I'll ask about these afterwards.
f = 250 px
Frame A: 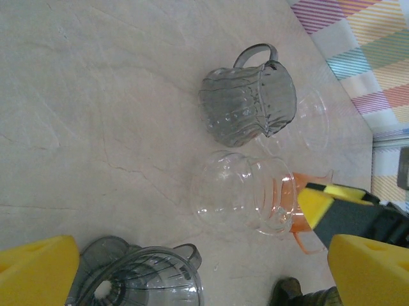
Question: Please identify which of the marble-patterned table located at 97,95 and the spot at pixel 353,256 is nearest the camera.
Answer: The spot at pixel 353,256.

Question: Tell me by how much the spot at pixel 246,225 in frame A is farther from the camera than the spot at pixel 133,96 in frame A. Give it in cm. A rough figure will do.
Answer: Around 10 cm.

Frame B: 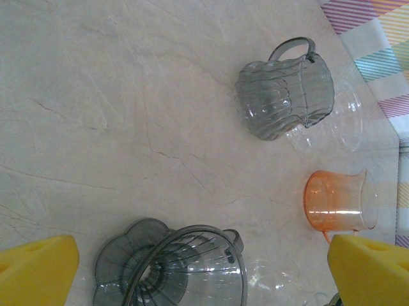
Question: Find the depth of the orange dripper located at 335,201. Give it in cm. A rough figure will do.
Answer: Around 38 cm.

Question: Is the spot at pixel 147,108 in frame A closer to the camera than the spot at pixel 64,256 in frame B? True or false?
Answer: False.

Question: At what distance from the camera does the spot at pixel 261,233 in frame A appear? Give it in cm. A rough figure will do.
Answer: Around 39 cm.

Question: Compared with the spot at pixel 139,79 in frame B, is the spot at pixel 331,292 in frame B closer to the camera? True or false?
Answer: False.

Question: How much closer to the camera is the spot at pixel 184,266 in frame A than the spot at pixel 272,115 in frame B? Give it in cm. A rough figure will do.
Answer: 10 cm.

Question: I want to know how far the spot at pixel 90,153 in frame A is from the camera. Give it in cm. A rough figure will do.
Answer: Around 24 cm.

